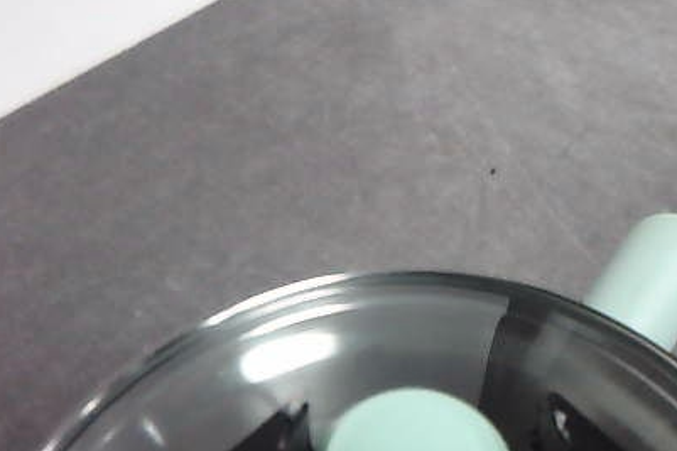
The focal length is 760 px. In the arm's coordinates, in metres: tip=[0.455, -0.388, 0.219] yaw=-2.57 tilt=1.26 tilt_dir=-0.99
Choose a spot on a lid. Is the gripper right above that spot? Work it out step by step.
Lid: pixel (331, 342)
Spot straight below the gripper: (430, 421)
Gap right in the picture ≈ -0.026 m
Gap up in the picture ≈ 0.055 m
Picture right, in the arm's axes = (cos(yaw), sin(yaw)) = (cos(-2.57), sin(-2.57)) = (-0.841, -0.541)
Picture up, in the arm's axes = (-sin(yaw), cos(yaw)) = (0.541, -0.841)
Move = gap right * picture right + gap up * picture up = -0.026 * (-0.841, -0.541) + 0.055 * (0.541, -0.841) = (0.052, -0.032) m
Goal = tip + move = (0.455, -0.388) + (0.052, -0.032) = (0.507, -0.420) m
Distance to move = sqrt(0.052^2 + (-0.032)^2) = 0.061 m
Lined up (within 0.02 m)? 0.061 >= 0.02, so no
